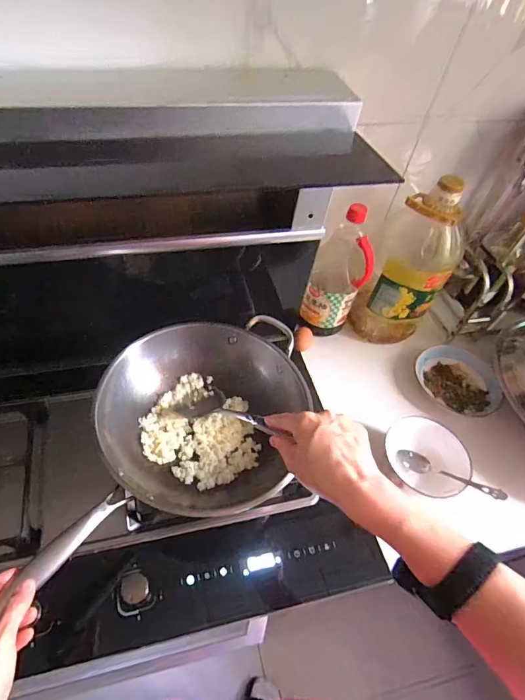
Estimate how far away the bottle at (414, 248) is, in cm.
79.5
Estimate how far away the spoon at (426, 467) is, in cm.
67.6
